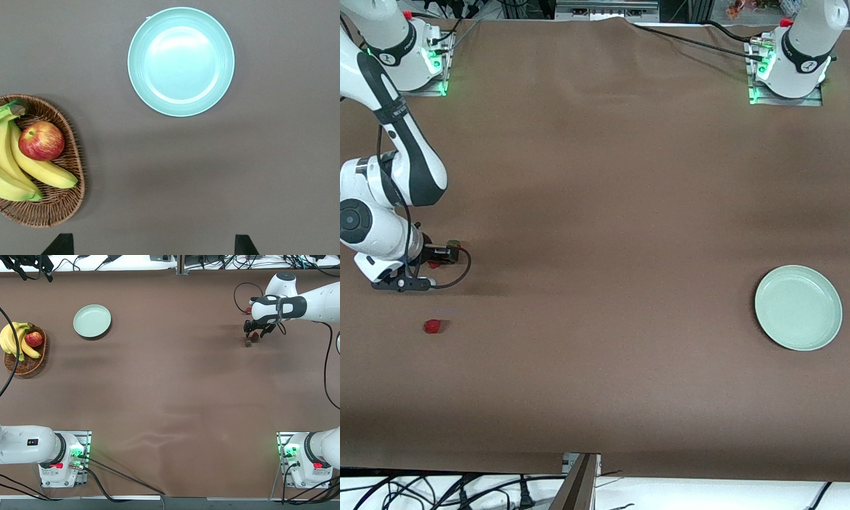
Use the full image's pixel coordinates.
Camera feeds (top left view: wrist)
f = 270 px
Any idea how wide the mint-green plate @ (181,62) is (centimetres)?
Probably around 19.9 cm.

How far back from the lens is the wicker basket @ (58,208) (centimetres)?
58.0 cm, roughly.

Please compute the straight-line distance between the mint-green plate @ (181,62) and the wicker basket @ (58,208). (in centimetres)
Looks like 39.7 cm.

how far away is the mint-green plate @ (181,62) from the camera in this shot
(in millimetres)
It's roughly 522 mm from the lens.

